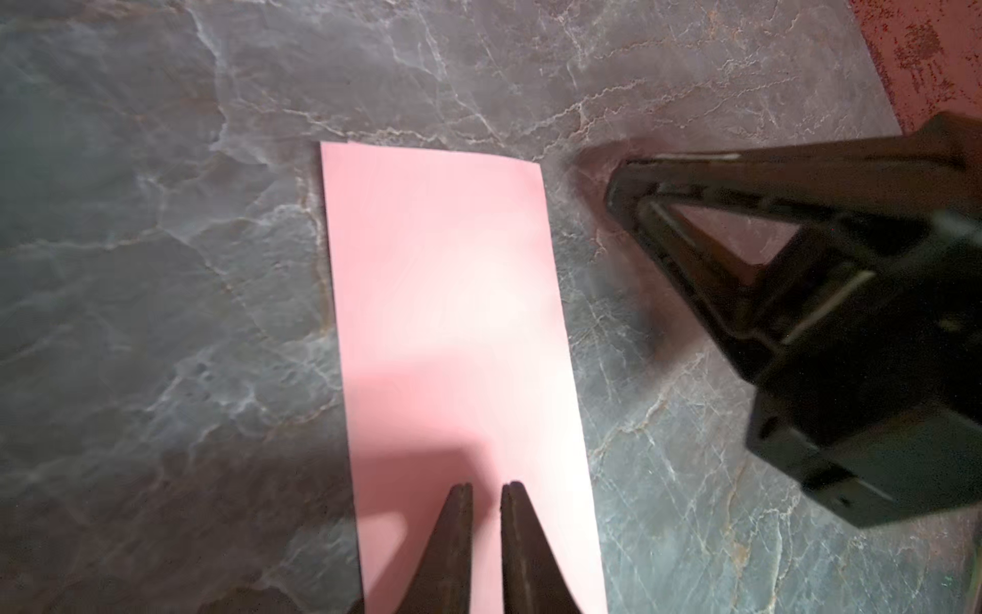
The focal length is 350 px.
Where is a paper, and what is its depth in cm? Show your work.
Position in the image: (451, 318)
Endpoints: (344, 390), (571, 367)
Apparent size = sqrt((571 - 344)^2 + (390 - 367)^2) = 228 px
True size ≈ 7.6 cm
Depth = focal length * true size / apparent size = 350 * 7.6 / 228 = 11.7 cm
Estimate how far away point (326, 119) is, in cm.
10.4
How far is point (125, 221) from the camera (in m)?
0.079
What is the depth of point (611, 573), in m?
0.116
